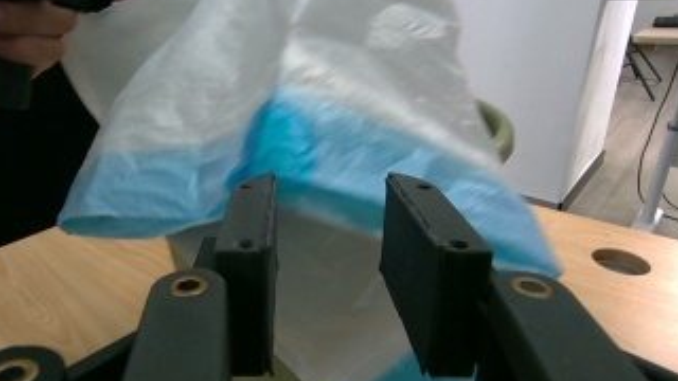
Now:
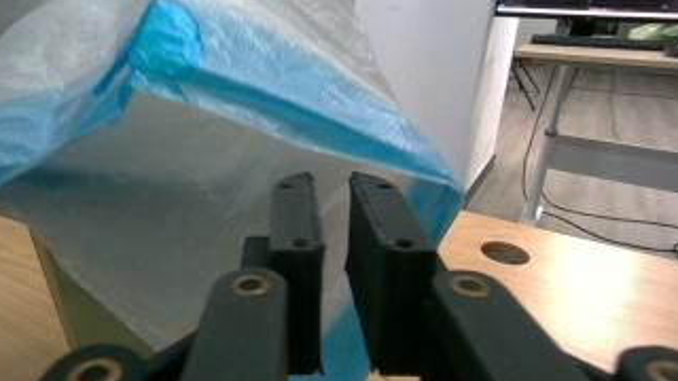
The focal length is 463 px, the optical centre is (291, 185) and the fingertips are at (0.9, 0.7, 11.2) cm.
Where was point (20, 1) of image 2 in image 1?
[145, 34]
